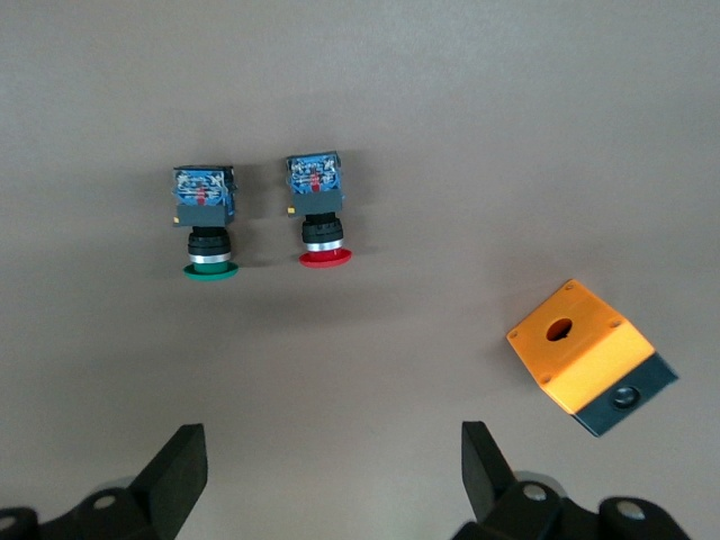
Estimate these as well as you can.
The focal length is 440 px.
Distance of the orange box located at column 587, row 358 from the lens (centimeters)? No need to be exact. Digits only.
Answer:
29
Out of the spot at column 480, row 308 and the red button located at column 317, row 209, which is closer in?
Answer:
red button located at column 317, row 209
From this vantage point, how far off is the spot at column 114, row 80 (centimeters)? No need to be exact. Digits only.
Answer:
29
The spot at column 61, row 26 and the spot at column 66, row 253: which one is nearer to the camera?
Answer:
spot at column 61, row 26
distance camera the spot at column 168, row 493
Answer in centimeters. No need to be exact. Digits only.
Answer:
12
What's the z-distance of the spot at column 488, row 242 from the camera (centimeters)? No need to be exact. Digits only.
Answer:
34
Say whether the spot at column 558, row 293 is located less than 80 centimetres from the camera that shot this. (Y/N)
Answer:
Y.
